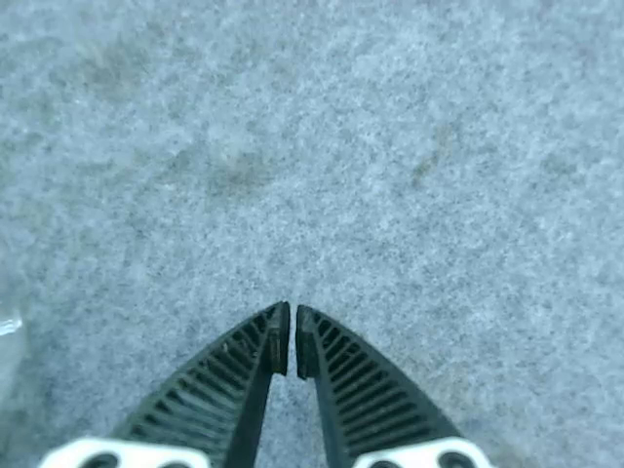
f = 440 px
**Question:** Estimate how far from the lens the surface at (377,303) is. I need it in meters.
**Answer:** 0.136 meters

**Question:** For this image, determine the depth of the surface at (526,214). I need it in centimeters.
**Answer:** 13.8 centimeters

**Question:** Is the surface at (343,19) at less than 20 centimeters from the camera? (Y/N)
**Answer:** Y

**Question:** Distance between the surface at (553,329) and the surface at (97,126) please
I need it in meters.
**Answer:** 0.160 meters

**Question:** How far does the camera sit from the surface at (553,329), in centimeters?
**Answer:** 13.3 centimeters

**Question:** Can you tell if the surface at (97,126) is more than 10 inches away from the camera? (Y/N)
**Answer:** N

